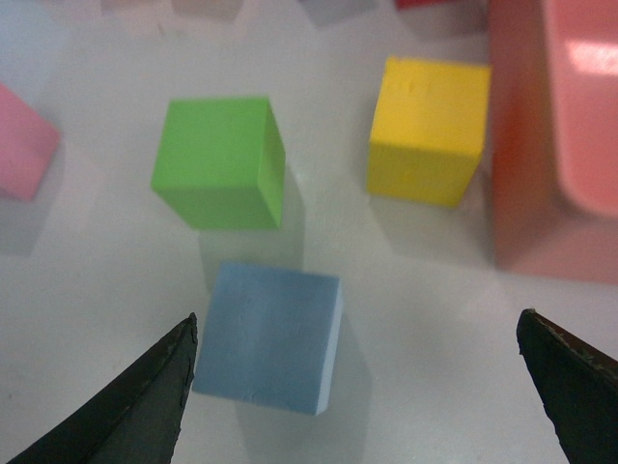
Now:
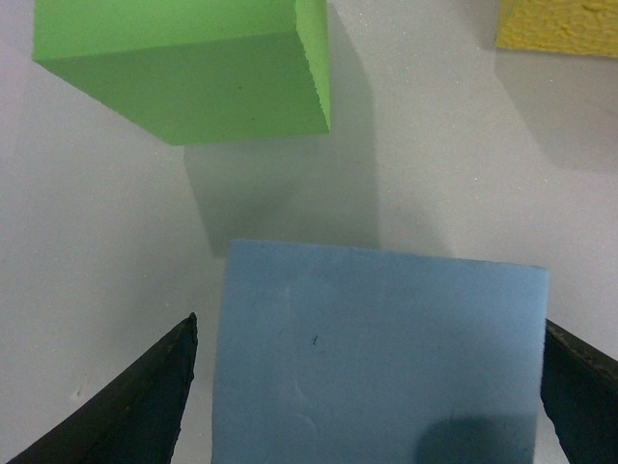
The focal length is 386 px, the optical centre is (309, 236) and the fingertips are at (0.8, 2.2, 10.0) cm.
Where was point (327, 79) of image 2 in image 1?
[280, 203]
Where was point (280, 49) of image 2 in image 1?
[251, 192]
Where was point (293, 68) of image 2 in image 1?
[256, 199]
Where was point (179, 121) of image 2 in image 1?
[201, 216]
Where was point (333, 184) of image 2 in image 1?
[279, 256]
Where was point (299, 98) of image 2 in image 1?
[261, 212]
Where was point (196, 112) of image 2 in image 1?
[211, 213]
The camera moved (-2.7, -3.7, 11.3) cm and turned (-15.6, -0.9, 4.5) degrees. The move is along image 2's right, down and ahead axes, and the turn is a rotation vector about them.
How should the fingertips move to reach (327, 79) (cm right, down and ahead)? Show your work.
Match in image 1: (280, 203)
Lens distortion: small
Corrected for the turn = (280, 203) rotated by (15.6, 0.9, -4.5) degrees = (278, 94)
Shift in x = 278 - 327 = -49 px
Pixels from centre = 278 - 309 = -31 px
Depth = (focal length * move right - pixels from centre * move ahead) / shift = (386 * (-2.7) - (-31) * 11.3) / (-49) = (-1042.2 - (-350.3)) / (-49) = -691.9 / (-49) = 14.1 cm
Right of the camera = (x - centre x) * depth / focal length = (327 - 309) * 14.1 / 386 = 0.7 cm
Down from the camera = (y - centre y) * depth / focal length = (79 - 236) * 14.1 / 386 = -5.7 cm
Offset = (right, down, depth) - fingertips = (0.7, -5.7, 14.1) - (0.8, 2.2, 10.0) = (-0.1, -7.9, 4.1) cm
Between the fingers? no
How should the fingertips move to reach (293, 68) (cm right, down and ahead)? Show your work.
Match in image 1: (256, 199)
Lens distortion: small
Corrected for the turn = (256, 199) rotated by (15.6, 0.9, -4.5) degrees = (252, 92)
Shift in x = 252 - 293 = -41 px
Pixels from centre = 252 - 309 = -57 px
Depth = (focal length * move right - pixels from centre * move ahead) / shift = (386 * (-2.7) - (-57) * 11.3) / (-41) = (-1042.2 - (-644.1)) / (-41) = -398.1 / (-41) = 9.7 cm
Right of the camera = (x - centre x) * depth / focal length = (293 - 309) * 9.7 / 386 = -0.4 cm
Down from the camera = (y - centre y) * depth / focal length = (68 - 236) * 9.7 / 386 = -4.2 cm
Offset = (right, down, depth) - fingertips = (-0.4, -4.2, 9.7) - (0.8, 2.2, 10.0) = (-1.2, -6.4, -0.3) cm
Between the fingers? no
